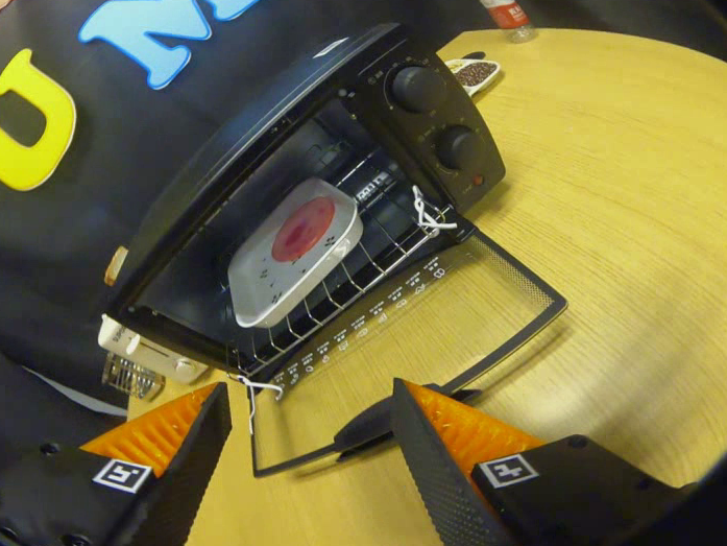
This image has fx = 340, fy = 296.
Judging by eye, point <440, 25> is 56.8 centimetres from the camera.
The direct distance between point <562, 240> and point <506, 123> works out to 19.4 centimetres.
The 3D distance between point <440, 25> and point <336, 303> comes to 75.9 centimetres.
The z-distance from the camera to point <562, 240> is 23.3 centimetres.
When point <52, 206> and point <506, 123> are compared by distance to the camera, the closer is point <506, 123>.
